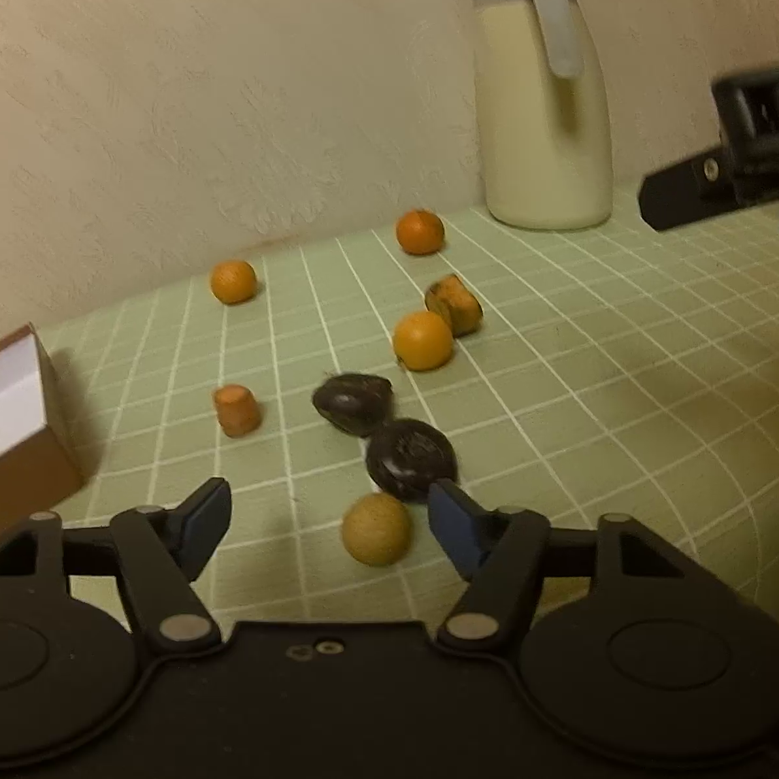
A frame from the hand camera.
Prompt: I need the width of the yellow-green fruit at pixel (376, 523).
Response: To fit around the yellow-green fruit at pixel (376, 523), the fingers should spread 0.026m.

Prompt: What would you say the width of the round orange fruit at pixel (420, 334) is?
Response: The width across the round orange fruit at pixel (420, 334) works out to 0.034m.

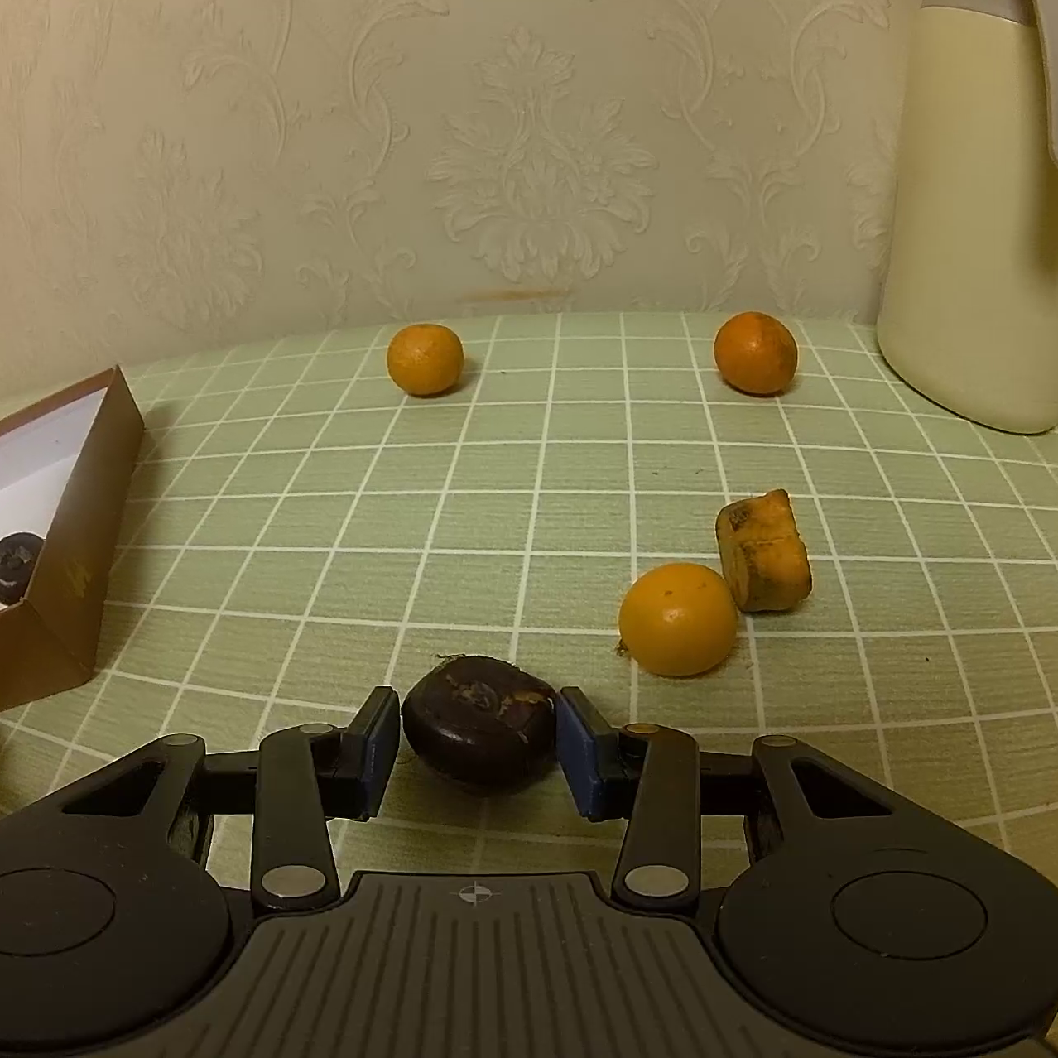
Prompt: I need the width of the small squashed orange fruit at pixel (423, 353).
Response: To fit around the small squashed orange fruit at pixel (423, 353), the fingers should spread 0.038m.

